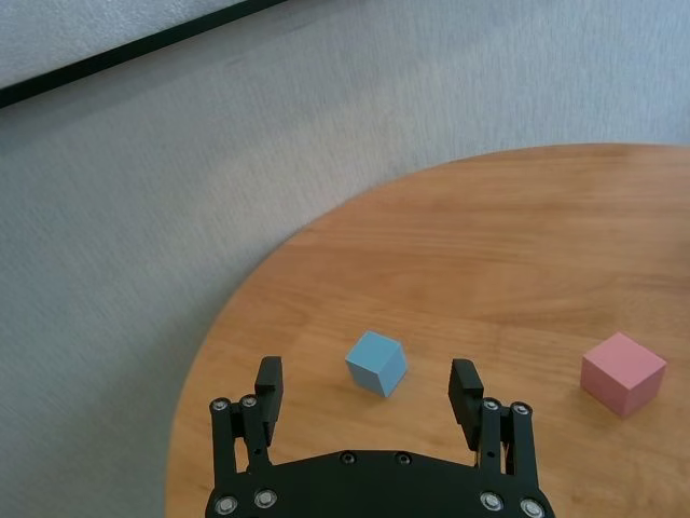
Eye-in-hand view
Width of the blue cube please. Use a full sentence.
The real width of the blue cube is roughly 0.041 m.
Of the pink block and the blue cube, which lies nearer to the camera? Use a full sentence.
Of the blue cube and the pink block, the one nearer the lens is the pink block.
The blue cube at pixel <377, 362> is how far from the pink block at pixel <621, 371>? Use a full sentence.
The Euclidean distance from the pink block at pixel <621, 371> to the blue cube at pixel <377, 362> measures 0.146 m.
